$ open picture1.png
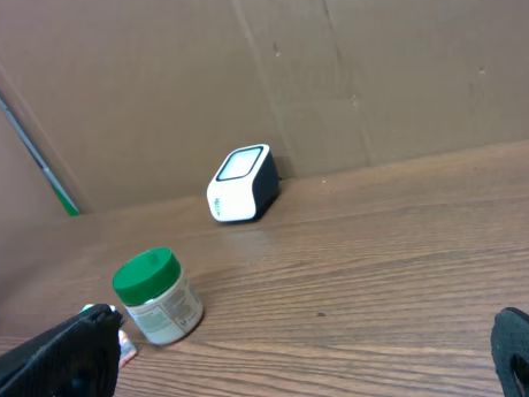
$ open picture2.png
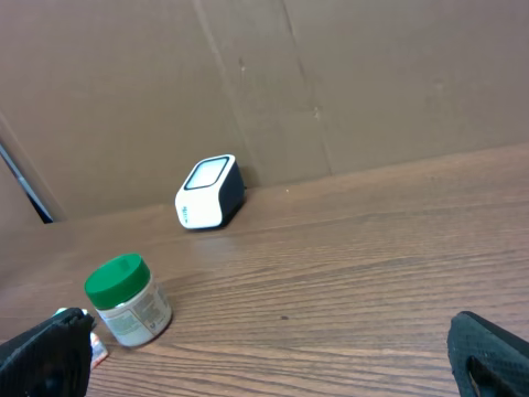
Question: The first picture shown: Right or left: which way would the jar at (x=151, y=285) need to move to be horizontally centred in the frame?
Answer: right

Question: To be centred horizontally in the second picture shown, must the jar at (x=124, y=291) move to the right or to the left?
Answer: right

